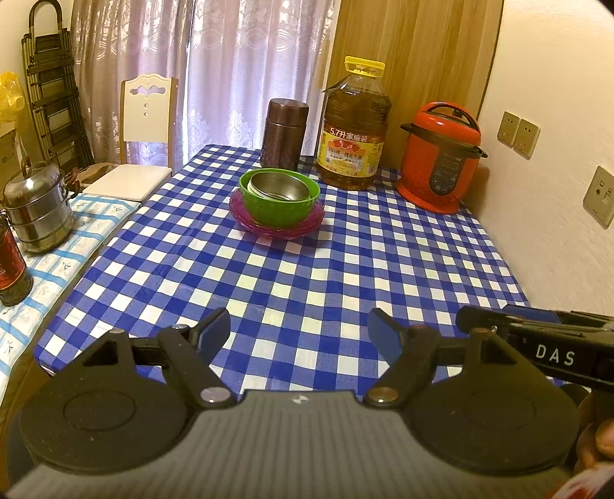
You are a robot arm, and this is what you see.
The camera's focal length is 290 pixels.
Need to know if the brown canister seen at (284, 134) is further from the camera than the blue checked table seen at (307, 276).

yes

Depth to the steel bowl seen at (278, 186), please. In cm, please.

55 centimetres

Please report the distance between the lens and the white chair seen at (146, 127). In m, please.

1.36 metres

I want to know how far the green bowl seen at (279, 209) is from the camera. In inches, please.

19 inches

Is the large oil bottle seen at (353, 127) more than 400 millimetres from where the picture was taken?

yes

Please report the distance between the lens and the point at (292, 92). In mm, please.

1508 millimetres

